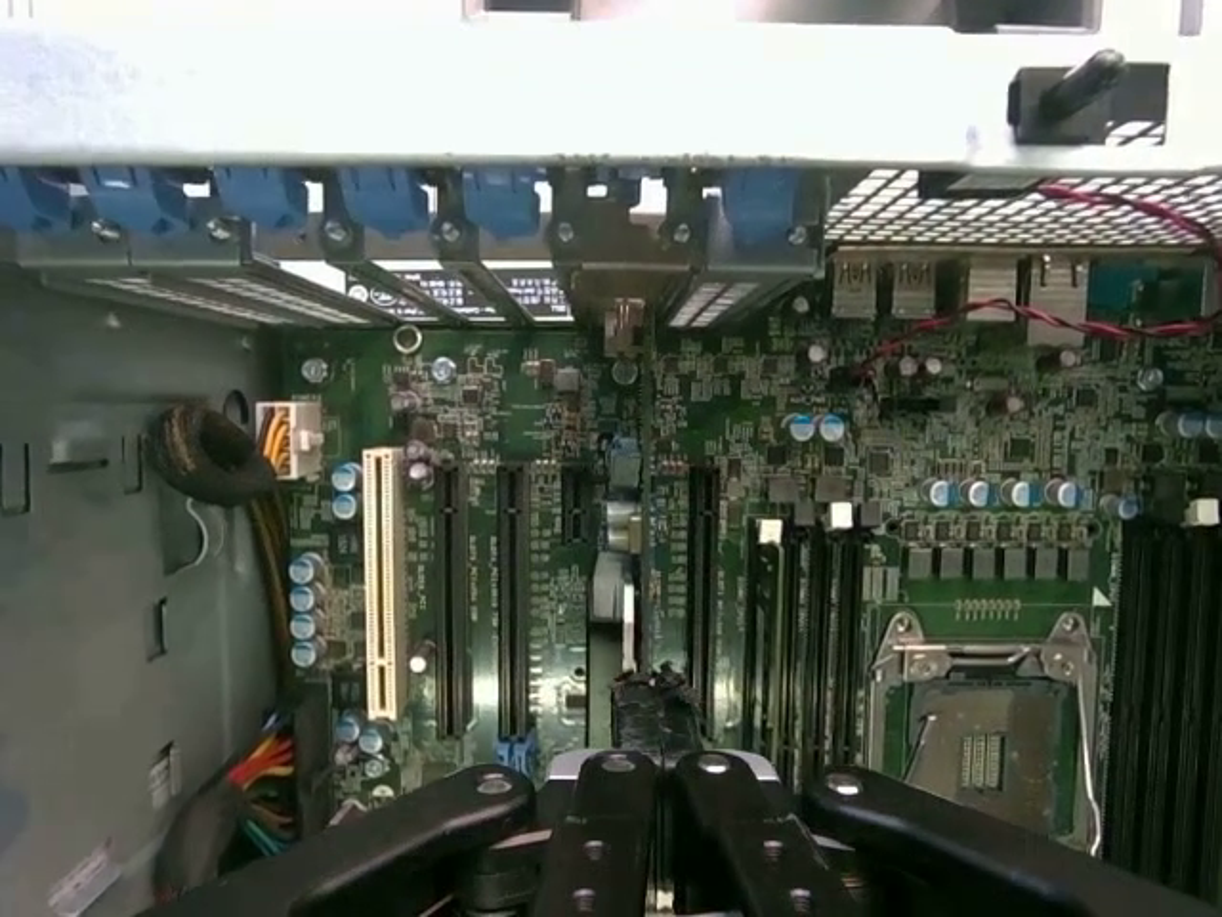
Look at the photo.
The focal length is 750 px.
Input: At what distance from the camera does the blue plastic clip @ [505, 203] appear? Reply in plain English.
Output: Maybe 121 millimeters.
